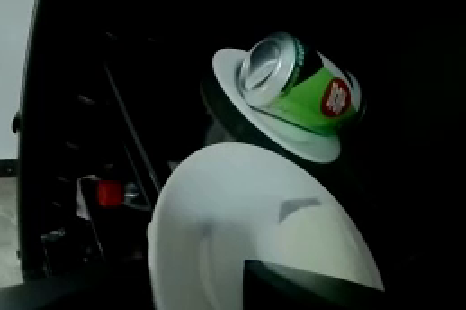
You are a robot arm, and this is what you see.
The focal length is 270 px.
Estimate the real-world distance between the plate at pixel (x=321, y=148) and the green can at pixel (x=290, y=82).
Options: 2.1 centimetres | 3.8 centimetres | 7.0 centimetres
7.0 centimetres
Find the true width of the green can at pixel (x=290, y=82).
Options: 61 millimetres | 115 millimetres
61 millimetres
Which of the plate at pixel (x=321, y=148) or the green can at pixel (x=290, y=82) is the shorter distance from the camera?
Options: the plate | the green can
the green can
